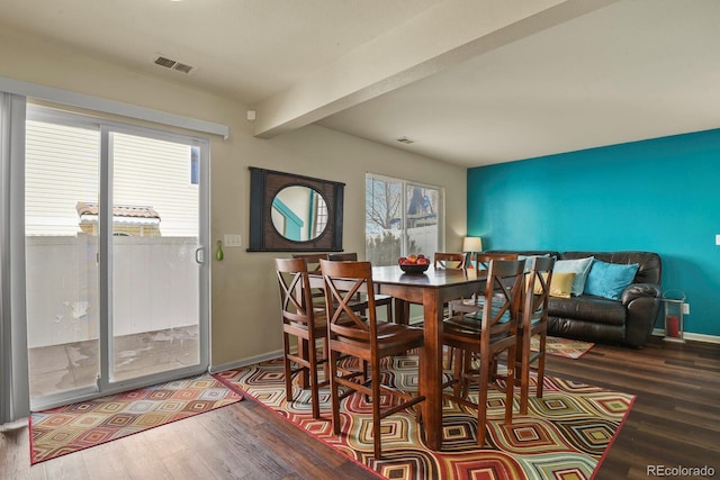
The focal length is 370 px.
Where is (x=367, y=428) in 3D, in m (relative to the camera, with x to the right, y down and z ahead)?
(0.04, 1.10, 2.15)

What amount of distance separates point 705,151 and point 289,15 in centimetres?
481

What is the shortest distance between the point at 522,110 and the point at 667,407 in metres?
2.62

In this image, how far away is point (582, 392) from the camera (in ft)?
8.70

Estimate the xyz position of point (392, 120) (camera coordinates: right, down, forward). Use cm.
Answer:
(33, -123, 382)

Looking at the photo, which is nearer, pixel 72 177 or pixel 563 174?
pixel 72 177

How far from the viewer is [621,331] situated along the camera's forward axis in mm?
3812

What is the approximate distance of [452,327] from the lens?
7.39 ft

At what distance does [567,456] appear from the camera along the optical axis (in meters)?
1.85

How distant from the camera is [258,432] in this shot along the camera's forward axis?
2125 mm

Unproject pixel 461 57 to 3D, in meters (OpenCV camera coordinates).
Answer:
(0.55, -0.99, 2.01)

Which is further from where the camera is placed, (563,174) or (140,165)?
(563,174)

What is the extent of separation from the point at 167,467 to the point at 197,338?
1.41 meters

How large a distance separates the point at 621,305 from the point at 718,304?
1.25m

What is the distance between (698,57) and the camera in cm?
249

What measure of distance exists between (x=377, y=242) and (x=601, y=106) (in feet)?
8.82

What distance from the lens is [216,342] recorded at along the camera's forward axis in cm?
314

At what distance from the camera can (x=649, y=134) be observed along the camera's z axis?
4316 mm

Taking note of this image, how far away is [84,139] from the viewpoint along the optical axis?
102 inches

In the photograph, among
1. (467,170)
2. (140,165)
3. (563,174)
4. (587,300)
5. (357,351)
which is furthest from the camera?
(467,170)

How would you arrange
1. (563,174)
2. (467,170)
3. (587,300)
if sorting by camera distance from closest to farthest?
(587,300) < (563,174) < (467,170)

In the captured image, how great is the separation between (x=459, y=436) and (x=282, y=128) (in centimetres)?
266
